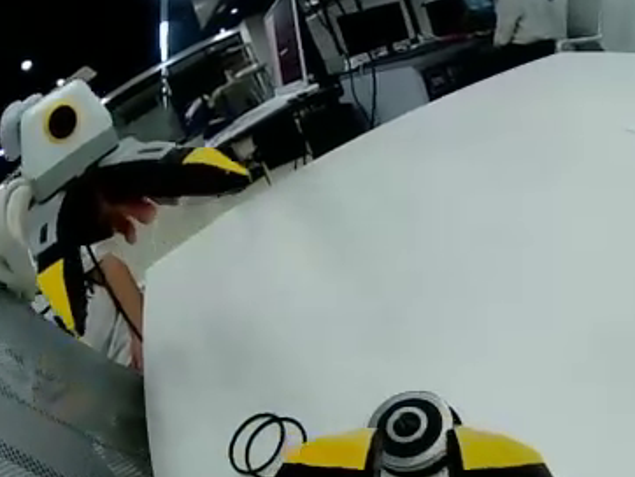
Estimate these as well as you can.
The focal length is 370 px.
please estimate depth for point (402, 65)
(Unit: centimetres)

approx. 183.5 cm

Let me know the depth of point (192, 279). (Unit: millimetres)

approx. 453 mm

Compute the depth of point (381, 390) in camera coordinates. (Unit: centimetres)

approx. 19.6 cm

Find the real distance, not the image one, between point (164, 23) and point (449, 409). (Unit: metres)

approx. 4.678 m

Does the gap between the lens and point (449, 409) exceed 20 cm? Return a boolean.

false

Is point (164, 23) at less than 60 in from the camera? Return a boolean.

false

